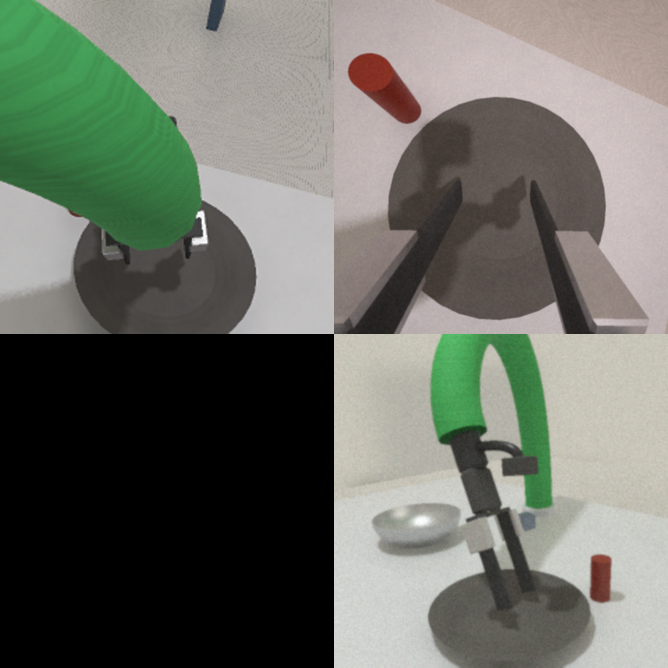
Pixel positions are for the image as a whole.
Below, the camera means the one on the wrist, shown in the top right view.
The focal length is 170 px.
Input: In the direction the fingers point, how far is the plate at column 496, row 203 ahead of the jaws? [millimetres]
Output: 15 mm forward.
